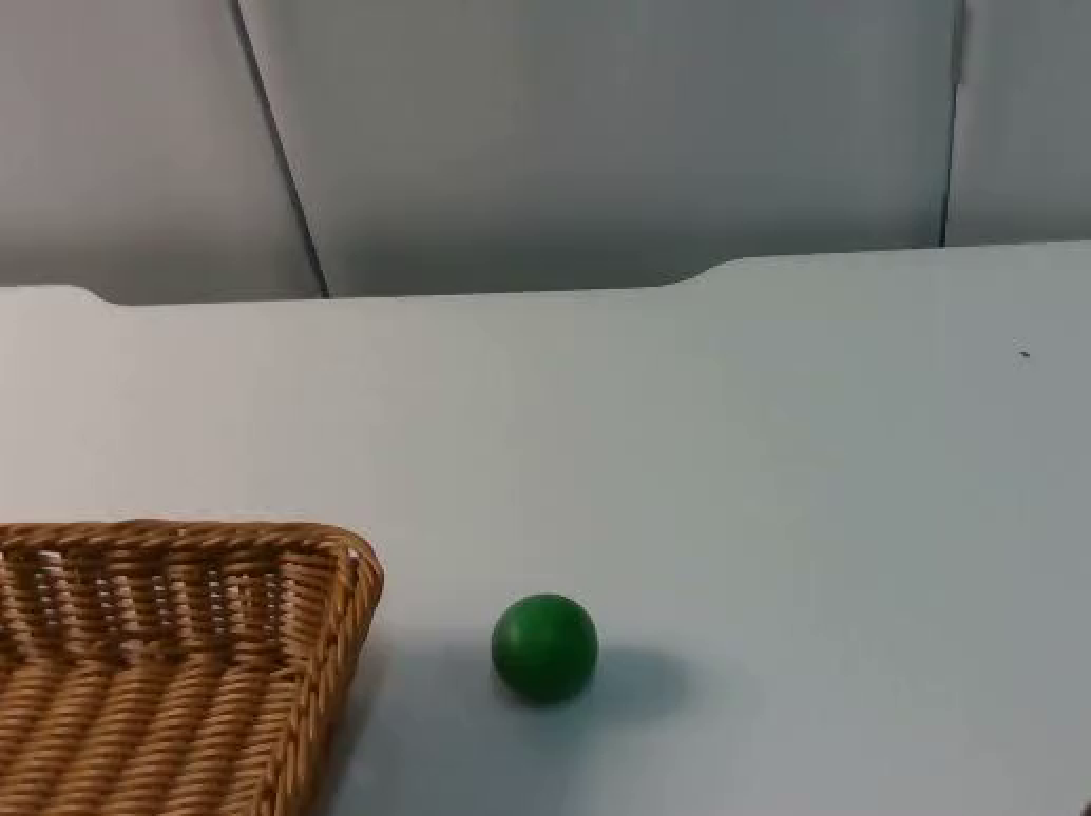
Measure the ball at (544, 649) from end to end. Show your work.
Real size ≈ 4.7 cm
Endpoints: (544, 595), (544, 707)
Apparent size = 707 − 595 = 112 px
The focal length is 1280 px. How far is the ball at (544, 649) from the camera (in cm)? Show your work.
Depth = focal length × real size ÷ apparent size = 1280 × 4.7 ÷ 112 = 53.7 cm
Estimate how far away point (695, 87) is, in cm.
77.1
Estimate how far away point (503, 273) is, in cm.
86.9
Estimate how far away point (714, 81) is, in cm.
76.7
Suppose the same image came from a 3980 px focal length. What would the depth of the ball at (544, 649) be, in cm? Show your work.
Depth = focal length × real size ÷ apparent size = 3980 × 4.7 ÷ 112 = 167.0 cm
